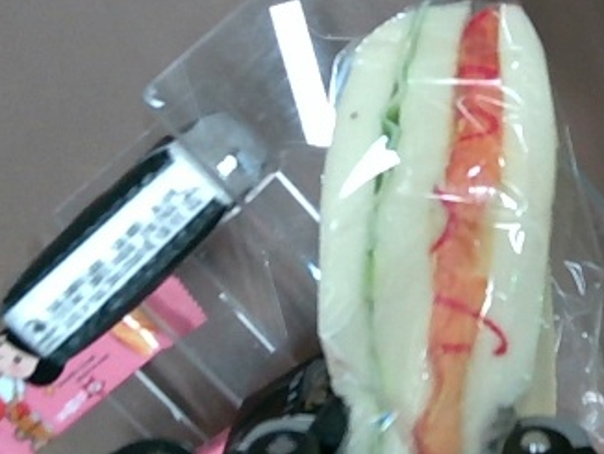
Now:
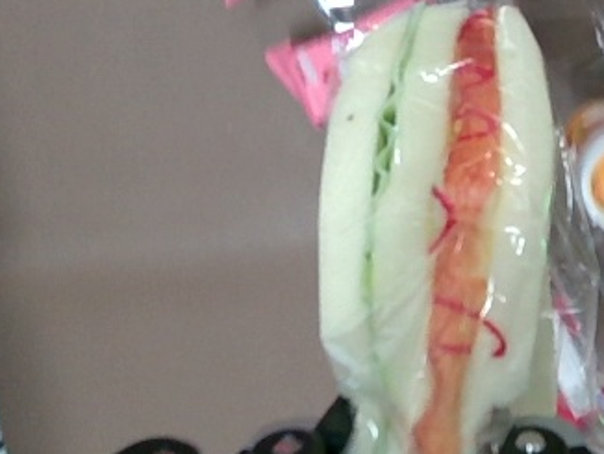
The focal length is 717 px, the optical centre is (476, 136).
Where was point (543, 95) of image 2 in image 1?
moved
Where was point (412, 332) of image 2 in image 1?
moved
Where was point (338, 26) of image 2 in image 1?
out of view
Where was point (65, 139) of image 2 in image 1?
out of view
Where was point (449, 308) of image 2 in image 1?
moved
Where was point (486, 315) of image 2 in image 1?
moved
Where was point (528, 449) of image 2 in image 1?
on the gripper
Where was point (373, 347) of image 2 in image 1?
moved
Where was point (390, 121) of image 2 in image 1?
moved
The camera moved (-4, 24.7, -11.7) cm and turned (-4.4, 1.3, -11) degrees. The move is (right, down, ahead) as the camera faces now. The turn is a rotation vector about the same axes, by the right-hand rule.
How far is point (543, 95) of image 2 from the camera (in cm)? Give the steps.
Match in image 1: it moved, so can't triangulate
Depth by eye ≈ 16.8 cm
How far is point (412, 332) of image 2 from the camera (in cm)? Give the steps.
Match in image 1: it moved, so can't triangulate
Depth by eye ≈ 13.3 cm
